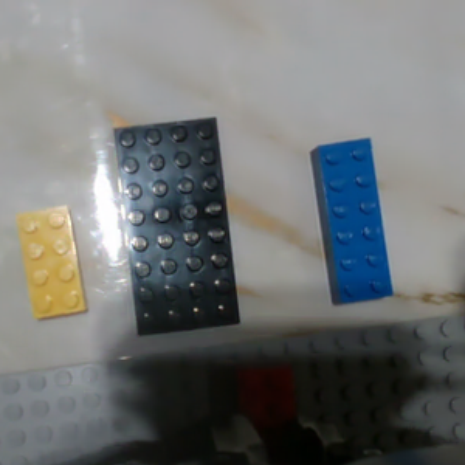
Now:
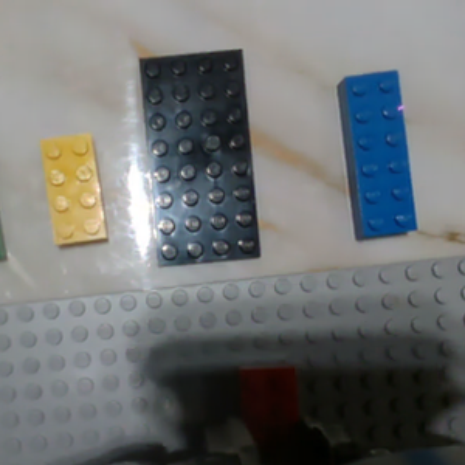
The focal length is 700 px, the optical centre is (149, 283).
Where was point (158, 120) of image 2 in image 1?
[135, 189]
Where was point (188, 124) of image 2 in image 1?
[164, 193]
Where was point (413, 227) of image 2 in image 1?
[388, 292]
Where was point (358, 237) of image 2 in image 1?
[335, 302]
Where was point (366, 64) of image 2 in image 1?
[340, 131]
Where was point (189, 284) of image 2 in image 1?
[171, 351]
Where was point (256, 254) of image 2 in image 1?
[235, 321]
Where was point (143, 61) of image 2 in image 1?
[117, 130]
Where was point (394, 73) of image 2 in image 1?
[367, 141]
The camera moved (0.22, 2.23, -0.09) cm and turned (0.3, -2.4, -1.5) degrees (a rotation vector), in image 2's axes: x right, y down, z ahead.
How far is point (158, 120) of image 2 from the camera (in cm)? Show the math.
Match in image 1: (135, 189)
Lens distortion: small
With the camera's turn undone = (135, 189) rotated by (-0.3, 2.4, 1.5) degrees = (167, 193)
Shift in y = 193 - 120 = 73 px
Pixels from centre = 193 - 283 = -90 px
Depth = (focal length * move down - pixels from centre * move ahead) / shift = (700 * 2.23 - (-90) * (-0.09)) / 73 = (1561 - 8.1) / 73 = 1552.9 / 73 = 21.3 cm
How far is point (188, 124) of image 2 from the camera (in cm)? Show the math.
Match in image 1: (164, 193)
Lens distortion: small
With the camera's turn undone = (164, 193) rotated by (-0.3, 2.4, 1.5) degrees = (196, 197)
Shift in y = 197 - 124 = 73 px
Pixels from centre = 197 - 283 = -86 px
Depth = (focal length * move down - pixels from centre * move ahead) / shift = (700 * 2.23 - (-86) * (-0.09)) / 73 = (1561 - 7.74) / 73 = 1553.26 / 73 = 21.3 cm
